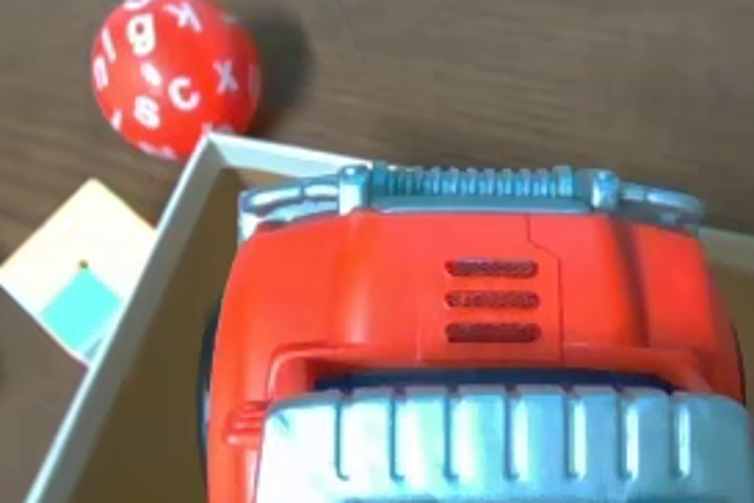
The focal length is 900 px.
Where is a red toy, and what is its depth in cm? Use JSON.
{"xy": [175, 53], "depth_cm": 32.1}
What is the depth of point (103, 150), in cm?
38.5
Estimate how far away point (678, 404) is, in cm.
7.6
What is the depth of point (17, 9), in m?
0.425
